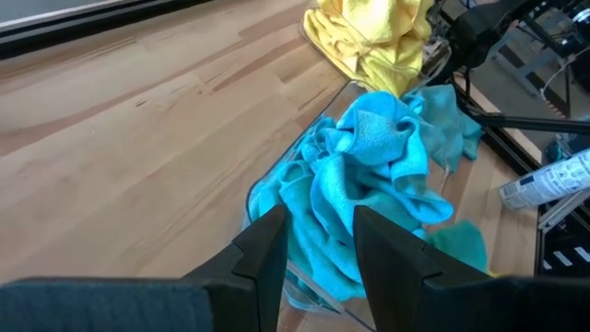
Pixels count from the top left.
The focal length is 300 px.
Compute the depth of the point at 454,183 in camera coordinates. 549 millimetres.
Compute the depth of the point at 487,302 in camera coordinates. 43 millimetres.
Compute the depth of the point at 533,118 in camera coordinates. 609 millimetres.
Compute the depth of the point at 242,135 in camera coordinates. 390 millimetres.
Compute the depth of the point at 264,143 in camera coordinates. 399 millimetres.
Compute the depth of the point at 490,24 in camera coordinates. 545 millimetres.
